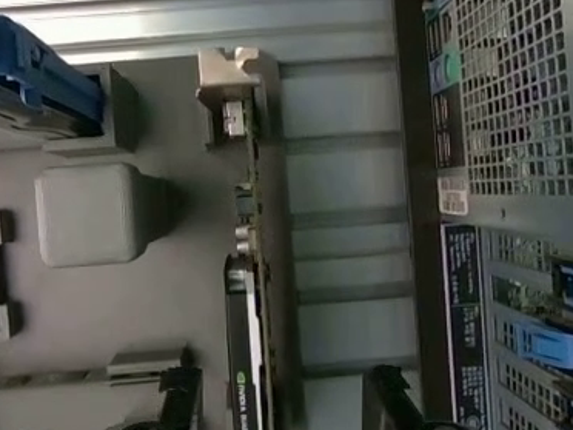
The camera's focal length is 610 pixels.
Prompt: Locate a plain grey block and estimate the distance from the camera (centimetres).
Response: (88, 213), 17 cm

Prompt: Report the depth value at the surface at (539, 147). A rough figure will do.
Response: 20 cm

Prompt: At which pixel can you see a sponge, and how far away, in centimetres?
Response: not in view

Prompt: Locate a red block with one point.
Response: can't see any red block

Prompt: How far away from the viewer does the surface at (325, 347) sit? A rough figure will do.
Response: 33 cm

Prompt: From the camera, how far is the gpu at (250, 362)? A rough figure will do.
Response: 24 cm

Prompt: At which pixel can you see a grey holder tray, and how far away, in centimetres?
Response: (77, 322), 31 cm

